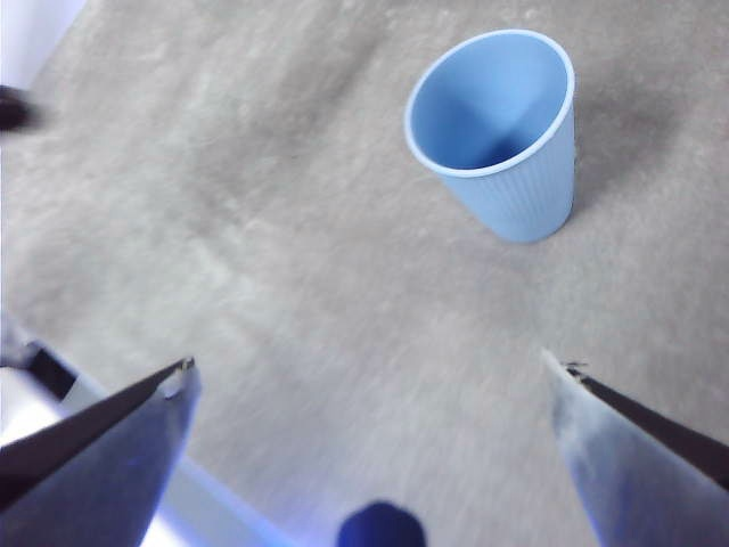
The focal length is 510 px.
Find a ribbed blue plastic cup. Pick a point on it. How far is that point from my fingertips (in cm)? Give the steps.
Where the fingertips would meet: at (373, 371), depth: about 13.4 cm
Ribbed blue plastic cup: at (490, 119), depth: about 31.1 cm
Ahead = object depth - fingertip depth = 31.1 - 13.4 = 17.7 cm
Right of the fingertips: about 7.1 cm
Down from the fingertips: about -11.8 cm
Straight-line distance = sqrt(ahead^2 + right^2 + down^2) = sqrt(17.7^2 + 7.1^2 + (-11.8)^2) = 22.4 cm
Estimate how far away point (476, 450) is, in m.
0.295
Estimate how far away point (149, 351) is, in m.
0.436
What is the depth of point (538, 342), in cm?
30.3
